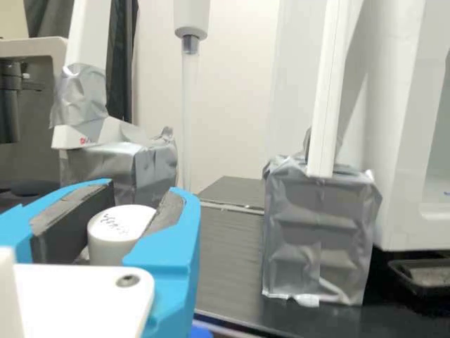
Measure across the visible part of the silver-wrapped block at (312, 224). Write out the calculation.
Actual span: about 8.9 cm
Edges: (264, 224), (374, 225)
Span in the image = sqrt((374 - 264)^2 + (225 - 224)^2) = 110 px
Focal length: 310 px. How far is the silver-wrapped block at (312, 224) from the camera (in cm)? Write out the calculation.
Depth = focal length * actual span / span in the image = 310 * 8.9 / 110 = 25.1 cm
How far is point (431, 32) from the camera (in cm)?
25.5
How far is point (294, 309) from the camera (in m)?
0.256
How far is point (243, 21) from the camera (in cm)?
117.5
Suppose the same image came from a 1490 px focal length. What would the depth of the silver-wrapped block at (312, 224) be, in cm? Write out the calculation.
Depth = focal length * actual span / span in the image = 1490 * 8.9 / 110 = 120.6 cm
